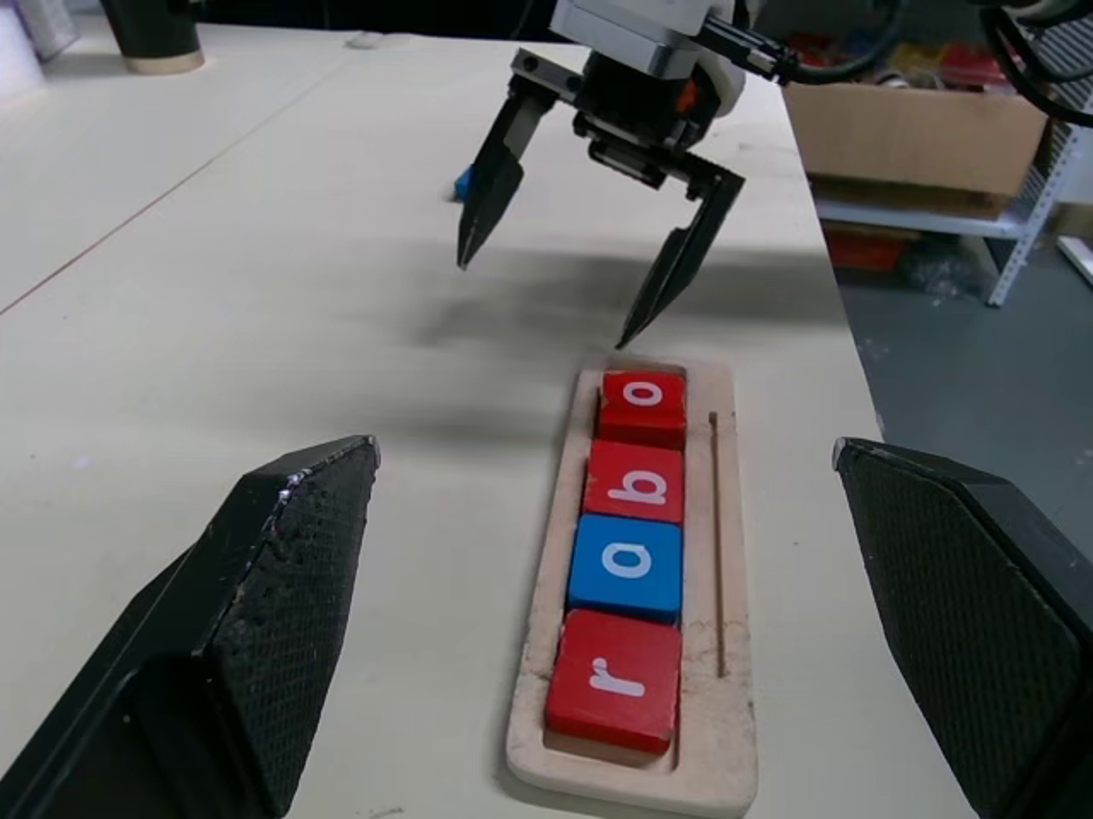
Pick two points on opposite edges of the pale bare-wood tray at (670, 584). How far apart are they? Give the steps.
Actual size ≈ 6.1 cm
Endpoints: (540, 566), (744, 595)
Size in pixels = √((744 − 540)² + (595 − 566)²) = 206 px
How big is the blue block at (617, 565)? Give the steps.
Actual size ≈ 3.2 cm
Endpoints: (572, 559), (680, 575)
Size in pixels = √((680 − 572)² + (575 − 559)²) = 109 px
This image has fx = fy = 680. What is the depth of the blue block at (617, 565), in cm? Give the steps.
Depth = focal length × actual size ÷ size in pixels = 680 × 3.2 ÷ 109 = 20.0 cm
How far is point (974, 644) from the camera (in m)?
0.071
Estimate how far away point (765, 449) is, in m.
0.251
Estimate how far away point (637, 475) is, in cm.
22.5
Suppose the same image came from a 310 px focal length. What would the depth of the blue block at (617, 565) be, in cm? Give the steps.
Depth = focal length × actual size ÷ size in pixels = 310 × 3.2 ÷ 109 = 9.1 cm
